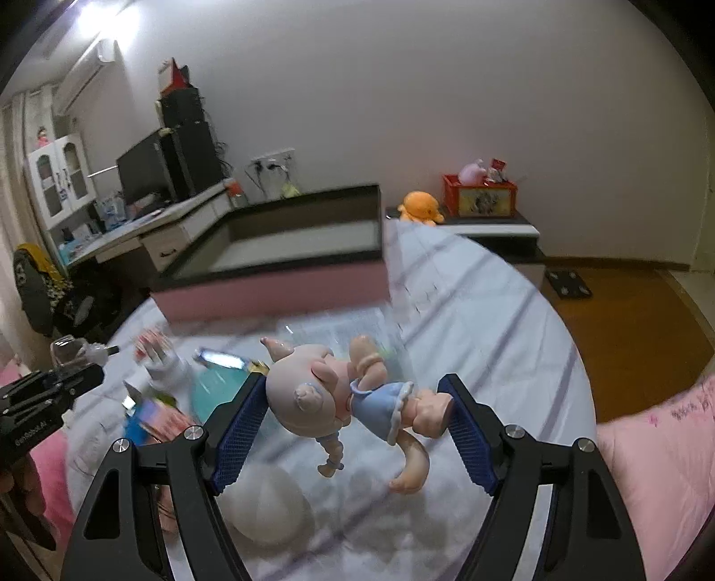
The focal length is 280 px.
Prompt: For the pink box seen at (268,291) and the small doll seen at (304,398), whose distance to the camera is larger? Answer in a sentence.
Response: Seen from the camera, of the pink box seen at (268,291) and the small doll seen at (304,398) the further one is the pink box.

Prompt: Which one is farther, camera-wise: the surface at (140,234) or the surface at (136,276)? Answer in a sentence.
Response: Of the surface at (140,234) and the surface at (136,276), the more distant from the viewpoint is the surface at (136,276).

Prompt: Please compute the straight-line distance between the small doll seen at (304,398) and the low cabinet seen at (492,228). Answer in a sentence.
Response: As the crow flies, the small doll seen at (304,398) to the low cabinet seen at (492,228) is 44.6 inches.

Prompt: Would you say the low cabinet seen at (492,228) or the surface at (264,275) is farther from the camera? Answer in a sentence.
Response: In this photo, of the low cabinet seen at (492,228) and the surface at (264,275), the more distant one is the low cabinet seen at (492,228).

Prompt: Which of the surface at (376,256) and the surface at (571,175) is at the front, depth-wise? Answer in a sentence.
Response: Between the surface at (571,175) and the surface at (376,256), the nearer to the camera turns out to be the surface at (376,256).

